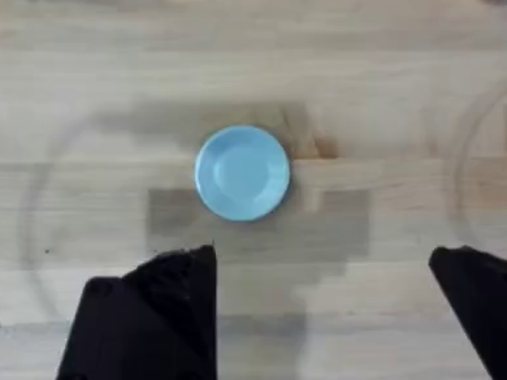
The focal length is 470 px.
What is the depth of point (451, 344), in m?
0.437
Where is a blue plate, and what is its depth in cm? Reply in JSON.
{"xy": [242, 173], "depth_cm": 40.2}
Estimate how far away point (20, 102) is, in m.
0.391
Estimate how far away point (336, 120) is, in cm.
40.6
